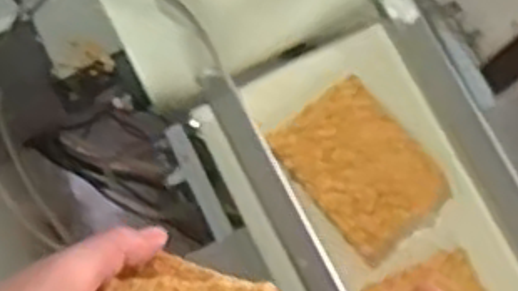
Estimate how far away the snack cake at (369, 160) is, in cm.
60.0
